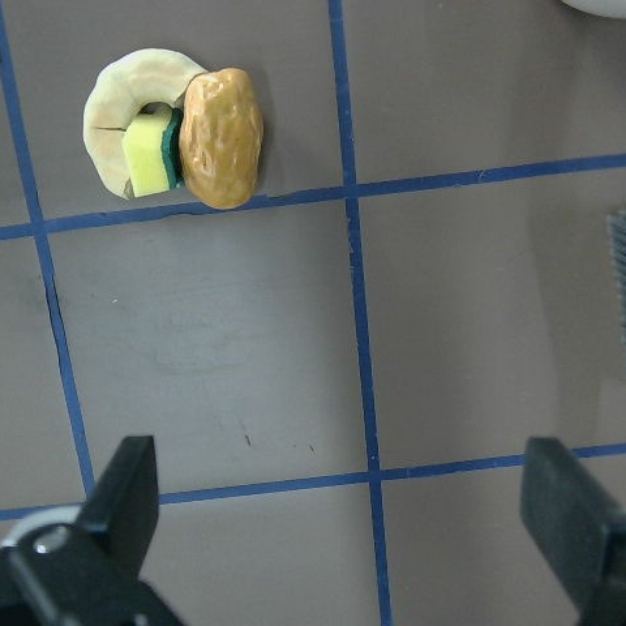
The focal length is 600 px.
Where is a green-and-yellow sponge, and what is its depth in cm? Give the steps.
Location: (150, 137)
Endpoints: (124, 150), (178, 150)
Size in the image = 178 − 124 = 54 px
Physical size ≈ 3.4 cm
Distance from the camera = focal length × physical size / size in the image = 600 × 3.4 / 54 = 37.8 cm
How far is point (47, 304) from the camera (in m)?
0.461
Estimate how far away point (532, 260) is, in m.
0.466
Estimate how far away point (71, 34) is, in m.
0.423
